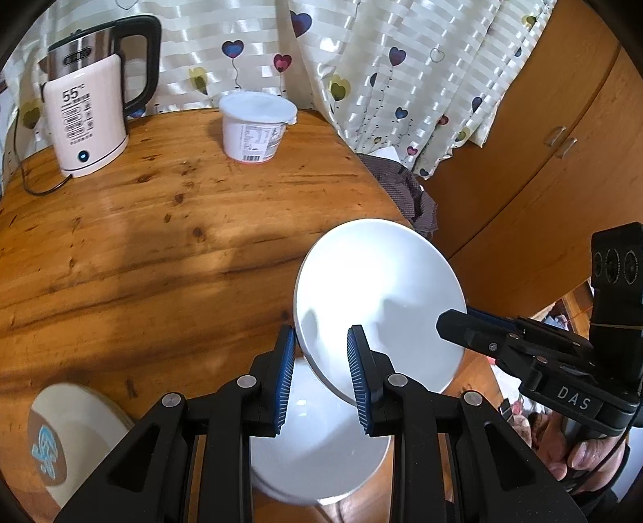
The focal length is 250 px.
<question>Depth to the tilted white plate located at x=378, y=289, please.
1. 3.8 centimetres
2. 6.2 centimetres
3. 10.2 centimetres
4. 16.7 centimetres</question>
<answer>4</answer>
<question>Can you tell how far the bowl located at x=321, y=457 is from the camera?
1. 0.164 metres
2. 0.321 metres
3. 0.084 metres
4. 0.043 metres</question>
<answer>1</answer>
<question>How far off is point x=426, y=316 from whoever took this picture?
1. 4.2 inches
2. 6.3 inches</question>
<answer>2</answer>
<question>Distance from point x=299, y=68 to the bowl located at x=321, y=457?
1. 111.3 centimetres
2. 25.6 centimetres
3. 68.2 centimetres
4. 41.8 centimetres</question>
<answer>3</answer>
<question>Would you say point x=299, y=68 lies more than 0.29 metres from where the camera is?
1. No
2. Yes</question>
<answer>2</answer>
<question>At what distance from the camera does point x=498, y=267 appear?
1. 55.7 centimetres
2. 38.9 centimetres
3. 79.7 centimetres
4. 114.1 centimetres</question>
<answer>3</answer>
